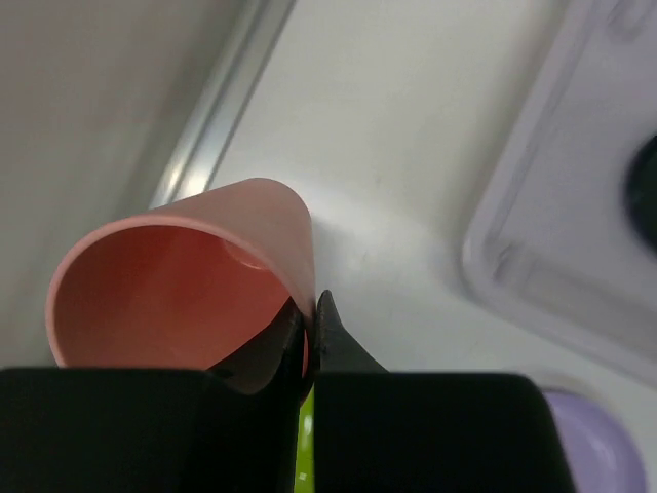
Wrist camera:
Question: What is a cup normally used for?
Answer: It is normally used for holding drinks.

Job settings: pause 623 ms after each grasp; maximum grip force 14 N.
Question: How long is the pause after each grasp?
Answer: 623 ms

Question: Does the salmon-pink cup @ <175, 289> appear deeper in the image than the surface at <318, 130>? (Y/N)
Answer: N

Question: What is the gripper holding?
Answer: It is gripping the side of a pink cup.

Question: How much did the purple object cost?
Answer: Can't tell from the photo.

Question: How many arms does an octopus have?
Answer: Eight arms

